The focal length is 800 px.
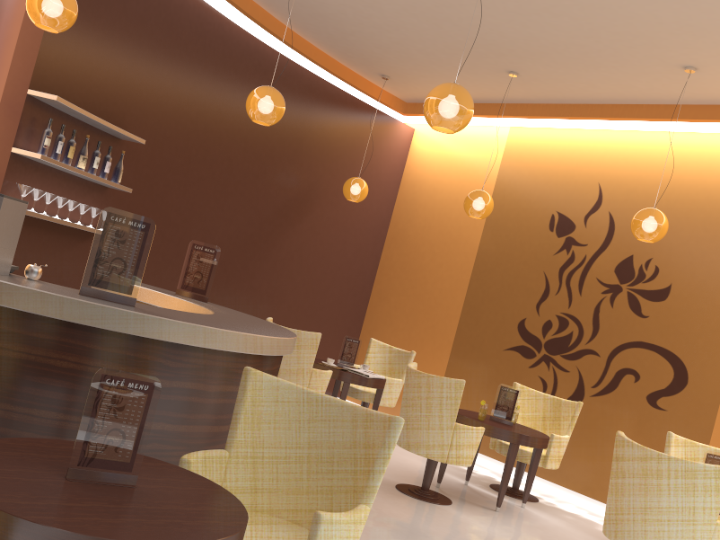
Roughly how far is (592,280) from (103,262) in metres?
6.03

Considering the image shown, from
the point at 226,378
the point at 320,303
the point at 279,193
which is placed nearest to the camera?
the point at 226,378

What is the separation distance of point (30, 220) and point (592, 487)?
5.79 meters

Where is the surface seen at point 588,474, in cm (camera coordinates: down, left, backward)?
(205, -229, -798)

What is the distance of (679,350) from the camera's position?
764cm

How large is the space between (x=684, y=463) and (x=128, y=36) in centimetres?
547

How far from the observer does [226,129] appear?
833 centimetres

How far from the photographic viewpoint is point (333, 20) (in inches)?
311

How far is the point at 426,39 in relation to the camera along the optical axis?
7724 mm

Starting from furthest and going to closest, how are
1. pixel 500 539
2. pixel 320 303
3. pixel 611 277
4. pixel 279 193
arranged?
pixel 320 303 > pixel 279 193 > pixel 611 277 > pixel 500 539

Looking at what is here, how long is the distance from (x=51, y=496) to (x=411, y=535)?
351 cm

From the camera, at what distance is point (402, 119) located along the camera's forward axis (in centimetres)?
1061

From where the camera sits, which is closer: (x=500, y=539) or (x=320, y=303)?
(x=500, y=539)

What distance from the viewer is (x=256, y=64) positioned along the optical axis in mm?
8498

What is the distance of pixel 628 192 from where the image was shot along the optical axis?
8.34m

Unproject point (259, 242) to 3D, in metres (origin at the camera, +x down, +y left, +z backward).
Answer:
(-0.32, 1.14, -9.04)

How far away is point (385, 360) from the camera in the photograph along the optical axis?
932cm

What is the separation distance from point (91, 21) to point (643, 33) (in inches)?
173

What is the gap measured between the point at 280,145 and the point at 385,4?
7.82ft

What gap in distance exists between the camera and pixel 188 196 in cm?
806

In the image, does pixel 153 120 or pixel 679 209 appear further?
pixel 679 209

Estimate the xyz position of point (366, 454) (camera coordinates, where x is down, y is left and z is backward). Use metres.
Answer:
(0.71, -0.03, -3.06)

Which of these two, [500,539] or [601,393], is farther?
[601,393]
